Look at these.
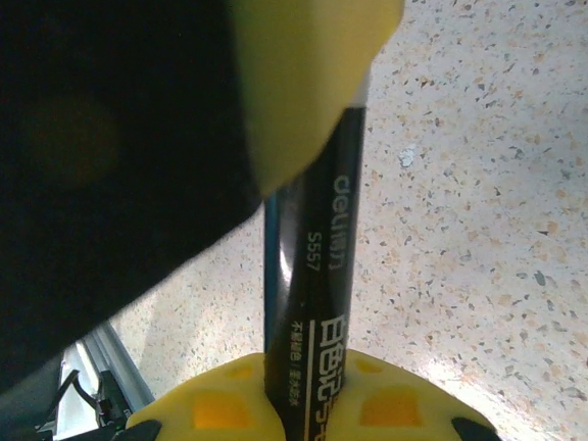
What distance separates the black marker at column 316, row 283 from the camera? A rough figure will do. 0.06 meters
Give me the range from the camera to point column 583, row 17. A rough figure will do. 0.13 meters
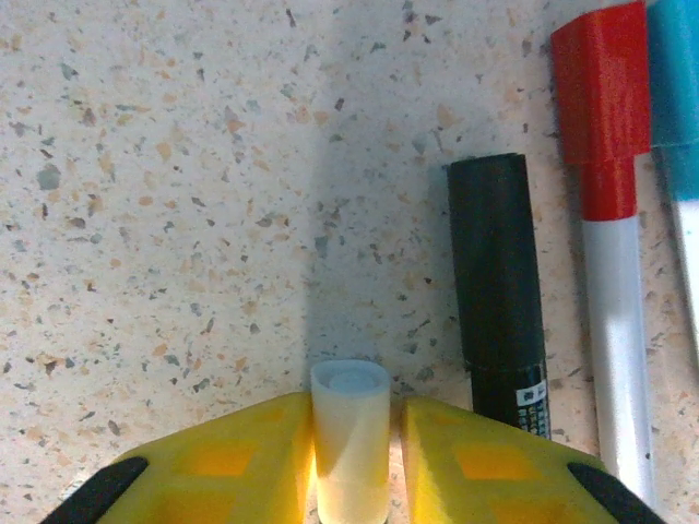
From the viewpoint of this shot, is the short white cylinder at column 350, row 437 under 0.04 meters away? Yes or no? no
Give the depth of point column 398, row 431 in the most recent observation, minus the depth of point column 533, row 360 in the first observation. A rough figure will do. -0.04 meters
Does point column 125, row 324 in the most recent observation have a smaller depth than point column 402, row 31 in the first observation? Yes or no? yes
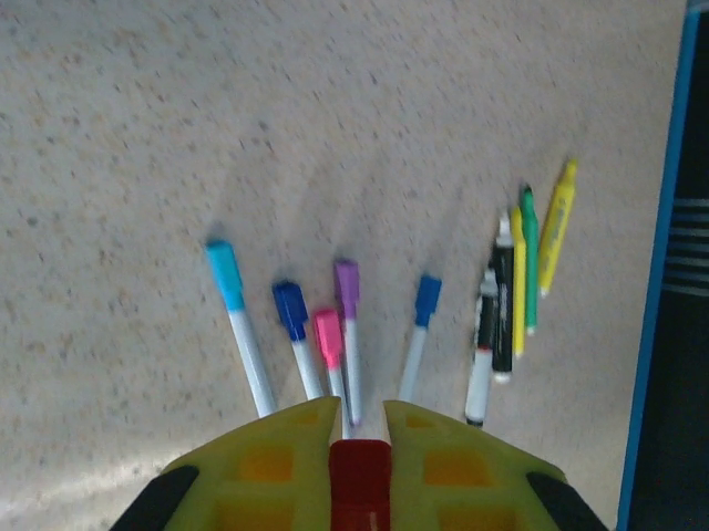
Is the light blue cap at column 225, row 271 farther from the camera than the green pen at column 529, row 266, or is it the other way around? the green pen
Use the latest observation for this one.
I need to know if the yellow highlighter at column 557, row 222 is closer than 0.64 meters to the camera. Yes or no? yes
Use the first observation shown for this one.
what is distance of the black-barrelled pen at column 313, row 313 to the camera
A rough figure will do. 0.06 meters
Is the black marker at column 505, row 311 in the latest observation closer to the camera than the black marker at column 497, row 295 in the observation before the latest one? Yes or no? no
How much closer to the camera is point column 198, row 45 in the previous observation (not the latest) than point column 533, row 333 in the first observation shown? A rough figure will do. 0.06 meters
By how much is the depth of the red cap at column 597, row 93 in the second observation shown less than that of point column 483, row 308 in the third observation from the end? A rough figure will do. 0.08 meters
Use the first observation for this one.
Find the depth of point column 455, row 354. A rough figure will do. 0.16 meters
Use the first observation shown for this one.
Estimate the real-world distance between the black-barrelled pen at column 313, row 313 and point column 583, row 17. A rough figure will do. 0.14 meters
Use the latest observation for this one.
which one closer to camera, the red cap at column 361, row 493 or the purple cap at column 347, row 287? the red cap
